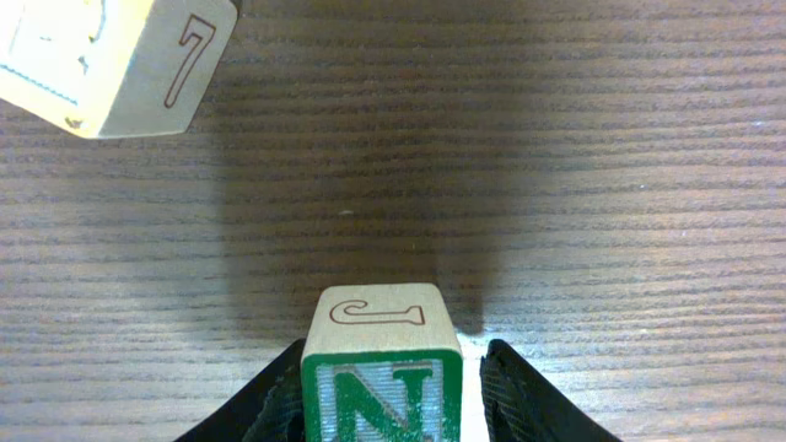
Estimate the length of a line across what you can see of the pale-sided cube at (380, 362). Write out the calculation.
True size ≈ 2.9 cm
Endpoints: (302, 362), (461, 362)
Apparent size = 461 - 302 = 159 px
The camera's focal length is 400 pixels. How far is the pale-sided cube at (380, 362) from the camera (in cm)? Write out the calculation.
Distance = focal length · true size / apparent size = 400 · 2.9 / 159 = 7.3 cm
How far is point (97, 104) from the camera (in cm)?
5.8
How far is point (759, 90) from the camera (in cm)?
9.3
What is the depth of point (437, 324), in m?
0.080
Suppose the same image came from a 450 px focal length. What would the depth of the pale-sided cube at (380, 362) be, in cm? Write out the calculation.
Distance = focal length · true size / apparent size = 450 · 2.9 / 159 = 8.2 cm
